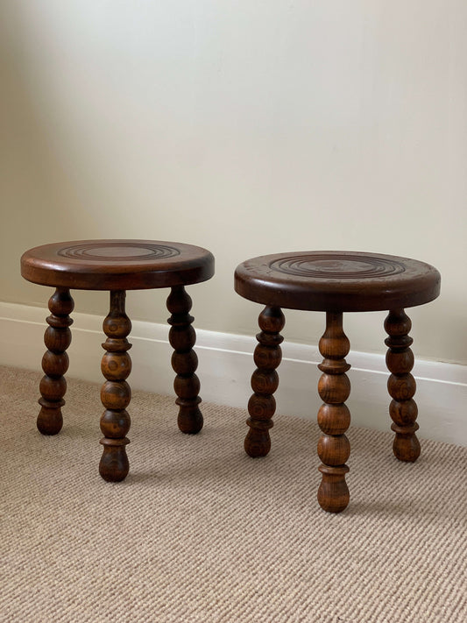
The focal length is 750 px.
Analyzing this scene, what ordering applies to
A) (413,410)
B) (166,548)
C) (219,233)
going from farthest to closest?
1. (219,233)
2. (413,410)
3. (166,548)

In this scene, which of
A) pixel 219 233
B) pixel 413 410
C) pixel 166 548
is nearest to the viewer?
pixel 166 548

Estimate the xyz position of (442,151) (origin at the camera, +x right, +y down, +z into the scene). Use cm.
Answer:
(35, -27, 127)

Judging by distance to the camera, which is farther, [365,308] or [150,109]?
[150,109]

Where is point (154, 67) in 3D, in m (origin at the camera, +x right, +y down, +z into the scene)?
(-0.15, -0.48, 1.47)

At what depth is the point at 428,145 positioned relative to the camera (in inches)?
50.2

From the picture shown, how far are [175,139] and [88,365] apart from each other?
54cm

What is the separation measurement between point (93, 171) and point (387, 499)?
0.91m

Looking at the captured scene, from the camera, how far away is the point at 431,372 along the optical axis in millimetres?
1348

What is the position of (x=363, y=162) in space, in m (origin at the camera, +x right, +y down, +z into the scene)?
(0.23, -0.26, 1.33)

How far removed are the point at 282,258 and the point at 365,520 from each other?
424mm

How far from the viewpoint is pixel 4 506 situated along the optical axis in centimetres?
110

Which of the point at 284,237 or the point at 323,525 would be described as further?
the point at 284,237

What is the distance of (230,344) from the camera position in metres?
1.51

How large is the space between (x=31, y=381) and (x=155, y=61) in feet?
2.40

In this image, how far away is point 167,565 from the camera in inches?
37.8

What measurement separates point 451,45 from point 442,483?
710 mm

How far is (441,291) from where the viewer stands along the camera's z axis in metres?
1.33

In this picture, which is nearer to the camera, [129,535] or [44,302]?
[129,535]

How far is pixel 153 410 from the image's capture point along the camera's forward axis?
150 cm

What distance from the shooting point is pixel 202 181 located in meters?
1.47

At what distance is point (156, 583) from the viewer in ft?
3.02

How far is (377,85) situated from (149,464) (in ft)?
2.48
